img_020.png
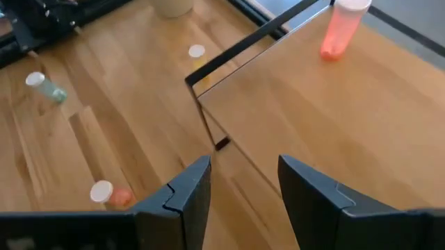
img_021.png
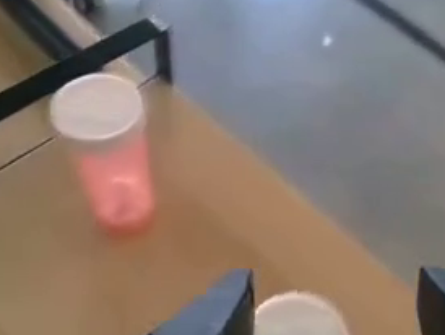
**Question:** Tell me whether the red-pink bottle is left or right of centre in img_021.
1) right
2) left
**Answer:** 2

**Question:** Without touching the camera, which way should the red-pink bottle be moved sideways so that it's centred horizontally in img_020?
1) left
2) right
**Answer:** 1

